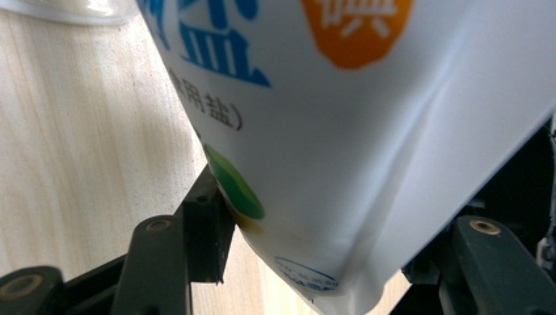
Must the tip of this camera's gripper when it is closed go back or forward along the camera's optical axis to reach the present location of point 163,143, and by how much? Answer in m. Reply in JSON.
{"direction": "forward", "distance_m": 0.052}

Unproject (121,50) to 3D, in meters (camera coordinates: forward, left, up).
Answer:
(0.146, 0.080, 0.055)

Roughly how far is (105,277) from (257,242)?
38mm

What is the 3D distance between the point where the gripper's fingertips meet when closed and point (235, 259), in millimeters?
120

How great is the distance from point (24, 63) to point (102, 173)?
0.188ft

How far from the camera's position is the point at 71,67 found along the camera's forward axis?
5.20 inches

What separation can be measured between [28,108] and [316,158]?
5.41 inches

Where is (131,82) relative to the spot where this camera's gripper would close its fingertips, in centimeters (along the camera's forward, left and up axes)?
(3.8, 8.6, 4.6)

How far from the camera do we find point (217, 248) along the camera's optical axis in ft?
0.254

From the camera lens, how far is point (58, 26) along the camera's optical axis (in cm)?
12.8

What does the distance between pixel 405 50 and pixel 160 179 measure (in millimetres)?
155

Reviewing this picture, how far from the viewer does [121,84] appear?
0.482 ft

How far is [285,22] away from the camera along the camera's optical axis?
0.123 ft

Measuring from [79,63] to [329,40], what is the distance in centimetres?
14.3

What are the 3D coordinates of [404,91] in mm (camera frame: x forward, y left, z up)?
(41, -18, 10)

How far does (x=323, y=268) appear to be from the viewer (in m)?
0.077

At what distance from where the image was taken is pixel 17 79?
0.120 metres

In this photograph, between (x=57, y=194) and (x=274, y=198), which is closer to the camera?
(x=274, y=198)

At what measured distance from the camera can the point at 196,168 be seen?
17.9cm

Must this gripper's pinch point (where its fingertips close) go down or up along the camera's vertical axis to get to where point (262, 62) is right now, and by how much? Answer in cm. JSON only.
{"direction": "up", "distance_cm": 2.0}

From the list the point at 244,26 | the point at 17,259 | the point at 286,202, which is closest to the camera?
the point at 244,26

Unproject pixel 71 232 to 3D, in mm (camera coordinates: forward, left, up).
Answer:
(137, 100, -37)

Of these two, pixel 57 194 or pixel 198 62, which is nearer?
pixel 198 62

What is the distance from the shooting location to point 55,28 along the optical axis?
0.127 metres

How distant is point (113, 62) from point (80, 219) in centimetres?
8.0

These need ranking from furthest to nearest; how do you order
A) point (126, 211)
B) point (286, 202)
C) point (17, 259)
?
point (126, 211)
point (17, 259)
point (286, 202)

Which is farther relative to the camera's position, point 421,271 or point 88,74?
point 88,74
